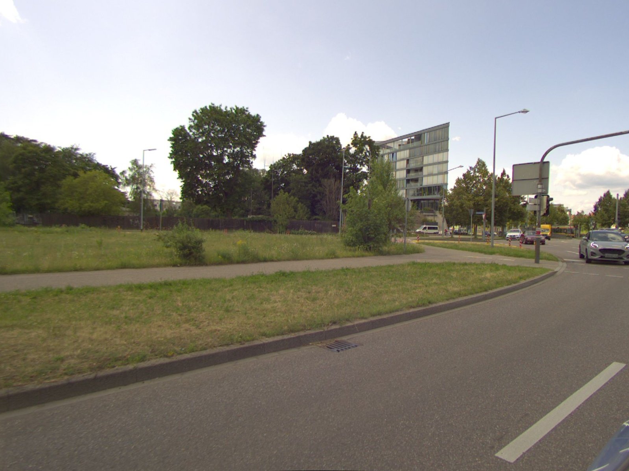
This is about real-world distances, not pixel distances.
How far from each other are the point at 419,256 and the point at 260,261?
795cm

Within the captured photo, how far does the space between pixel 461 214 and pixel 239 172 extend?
3808 cm

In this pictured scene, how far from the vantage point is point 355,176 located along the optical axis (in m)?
57.8

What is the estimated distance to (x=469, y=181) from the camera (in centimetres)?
6849

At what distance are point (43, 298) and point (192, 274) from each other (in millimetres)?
3836

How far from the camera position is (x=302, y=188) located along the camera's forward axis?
6474 centimetres

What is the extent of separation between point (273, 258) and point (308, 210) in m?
45.0

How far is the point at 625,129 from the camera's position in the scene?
51.6 feet

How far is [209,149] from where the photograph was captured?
65.7 meters

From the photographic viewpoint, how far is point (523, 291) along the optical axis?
389 inches

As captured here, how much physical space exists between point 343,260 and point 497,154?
65.0 ft

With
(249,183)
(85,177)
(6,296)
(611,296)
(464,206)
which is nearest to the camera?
(6,296)

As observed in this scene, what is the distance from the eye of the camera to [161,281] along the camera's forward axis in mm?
8699

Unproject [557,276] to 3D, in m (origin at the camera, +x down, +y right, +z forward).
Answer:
(1.33, 8.25, 13.09)

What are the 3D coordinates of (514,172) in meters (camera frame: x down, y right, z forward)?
(-3.07, 10.06, 19.36)

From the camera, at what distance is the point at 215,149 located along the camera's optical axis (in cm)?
5818

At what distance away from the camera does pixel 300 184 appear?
59286 mm

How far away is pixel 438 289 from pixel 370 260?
7.12 m

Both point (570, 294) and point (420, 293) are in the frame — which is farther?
point (570, 294)

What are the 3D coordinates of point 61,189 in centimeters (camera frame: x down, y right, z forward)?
(-641, -3640, 5703)

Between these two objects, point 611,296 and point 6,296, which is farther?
point 611,296

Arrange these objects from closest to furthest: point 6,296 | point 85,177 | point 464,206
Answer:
point 6,296, point 85,177, point 464,206
